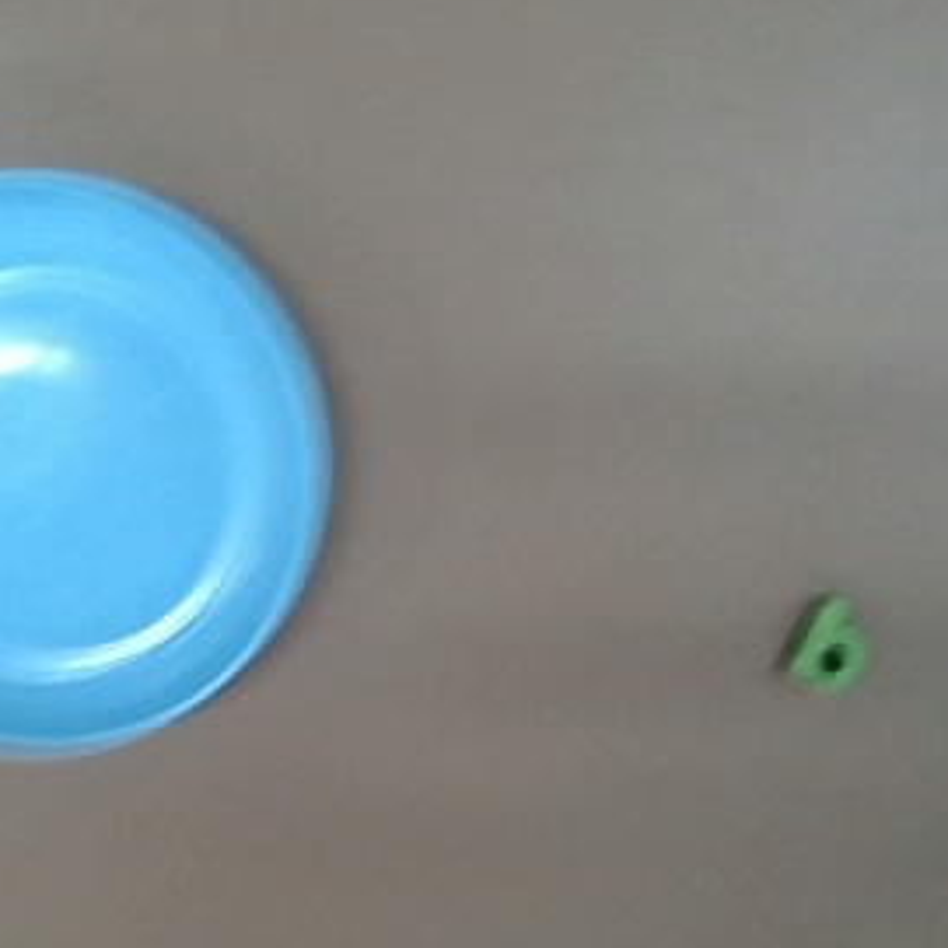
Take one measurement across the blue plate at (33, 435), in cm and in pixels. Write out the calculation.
Physical size ~ 20.0 cm
Edges: (29, 173), (29, 753)
Apparent size = 753 - 173 = 580 px
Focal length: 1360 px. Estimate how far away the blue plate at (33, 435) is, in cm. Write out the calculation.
Distance from the camera = focal length * physical size / apparent size = 1360 * 20.0 / 580 = 46.9 cm
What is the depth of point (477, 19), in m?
0.460
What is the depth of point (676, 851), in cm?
51.7
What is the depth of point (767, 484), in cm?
49.1
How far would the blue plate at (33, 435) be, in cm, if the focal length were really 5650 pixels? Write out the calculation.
Distance from the camera = focal length * physical size / apparent size = 5650 * 20.0 / 580 = 194.8 cm
